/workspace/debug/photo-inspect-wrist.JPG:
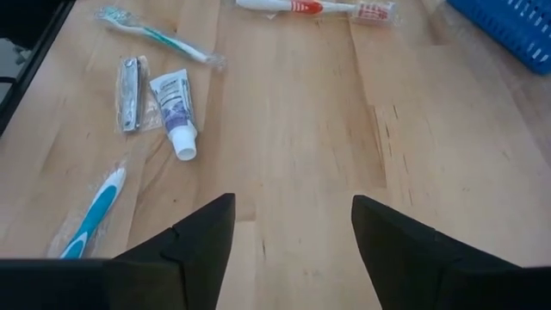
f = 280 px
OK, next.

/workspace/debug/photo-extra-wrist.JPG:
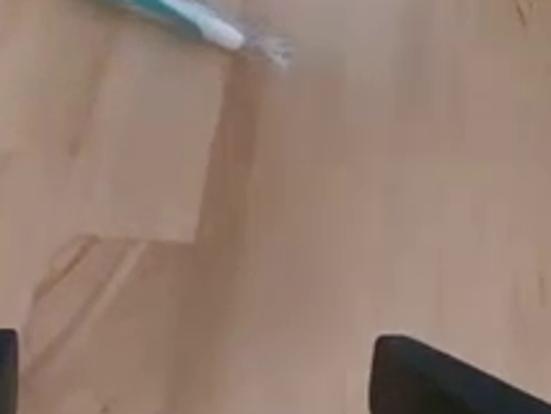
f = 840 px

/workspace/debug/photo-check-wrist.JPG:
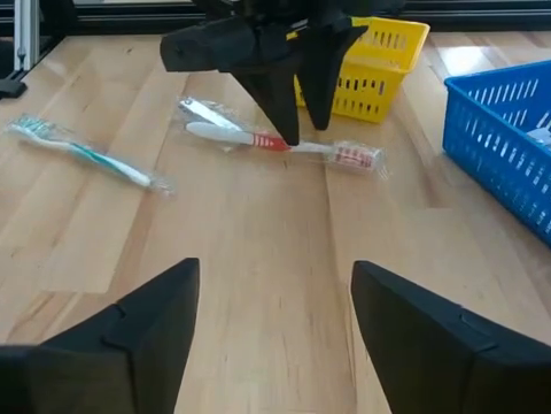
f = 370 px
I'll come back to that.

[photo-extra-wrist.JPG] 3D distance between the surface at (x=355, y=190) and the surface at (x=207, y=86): 71 millimetres
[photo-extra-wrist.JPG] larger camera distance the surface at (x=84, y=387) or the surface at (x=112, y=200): the surface at (x=112, y=200)
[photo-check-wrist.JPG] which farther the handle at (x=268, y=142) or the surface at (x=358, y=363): the handle at (x=268, y=142)
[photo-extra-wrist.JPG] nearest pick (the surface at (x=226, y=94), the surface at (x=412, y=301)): the surface at (x=412, y=301)
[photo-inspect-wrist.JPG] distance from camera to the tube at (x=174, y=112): 221 millimetres
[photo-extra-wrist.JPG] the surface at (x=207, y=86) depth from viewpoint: 313 millimetres
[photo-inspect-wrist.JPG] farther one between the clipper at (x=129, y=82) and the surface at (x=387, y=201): the clipper at (x=129, y=82)
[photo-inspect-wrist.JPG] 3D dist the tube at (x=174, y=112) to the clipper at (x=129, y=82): 73 millimetres
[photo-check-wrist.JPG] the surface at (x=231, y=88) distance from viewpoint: 394 millimetres
